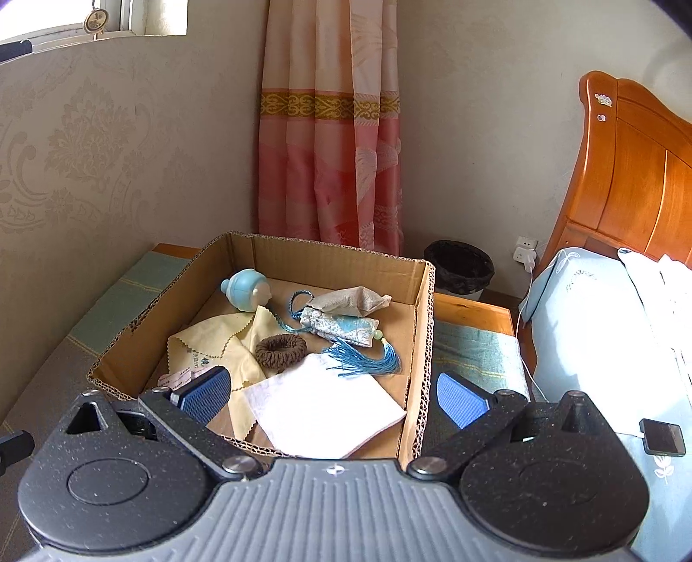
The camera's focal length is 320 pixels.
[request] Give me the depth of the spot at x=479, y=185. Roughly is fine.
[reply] Close to 100 centimetres.
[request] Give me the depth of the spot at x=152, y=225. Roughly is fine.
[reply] Close to 47 centimetres.
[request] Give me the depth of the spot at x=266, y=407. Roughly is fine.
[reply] Close to 25 centimetres.
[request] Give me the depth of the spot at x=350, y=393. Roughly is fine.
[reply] Close to 26 centimetres.
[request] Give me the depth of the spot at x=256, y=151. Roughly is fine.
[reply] Close to 74 centimetres.
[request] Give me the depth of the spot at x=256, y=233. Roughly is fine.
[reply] Close to 88 centimetres.
